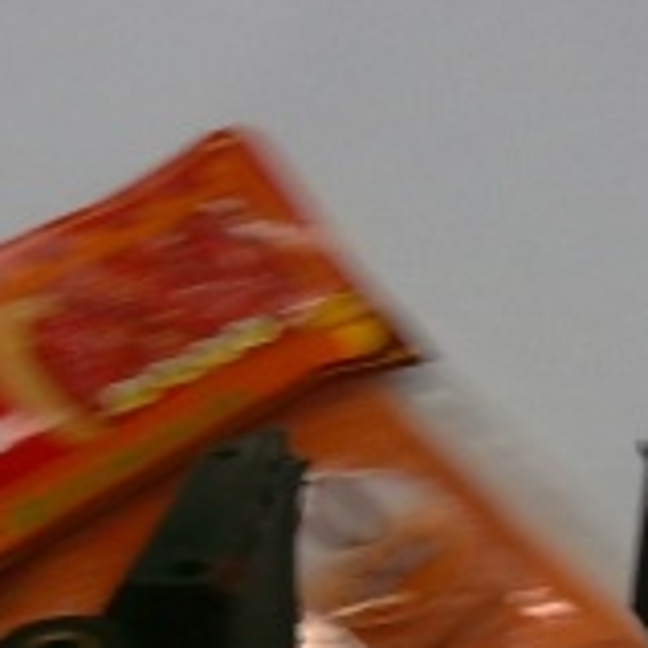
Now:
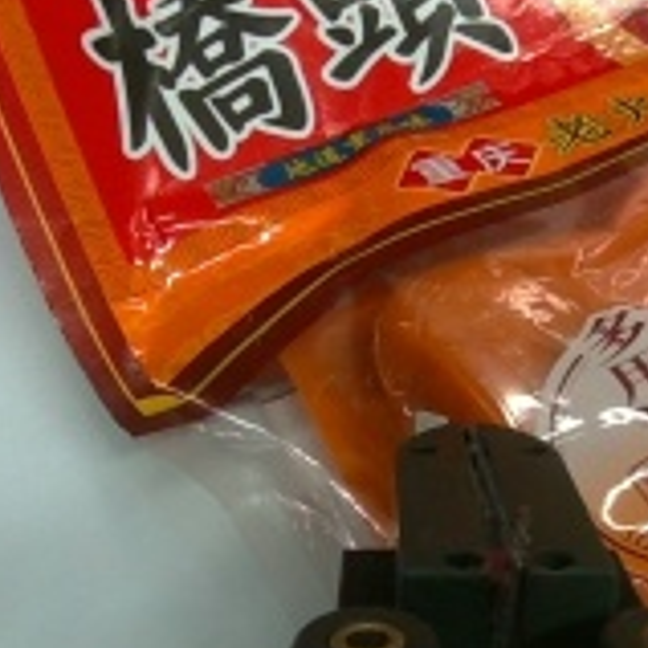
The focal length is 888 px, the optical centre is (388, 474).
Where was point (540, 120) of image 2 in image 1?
[50, 476]
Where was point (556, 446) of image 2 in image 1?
out of view
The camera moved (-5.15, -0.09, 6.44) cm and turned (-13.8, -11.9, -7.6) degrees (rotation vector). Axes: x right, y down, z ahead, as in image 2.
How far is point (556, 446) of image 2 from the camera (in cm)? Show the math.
Match in image 1: out of view, so can't triangulate
Depth ~ 9.9 cm
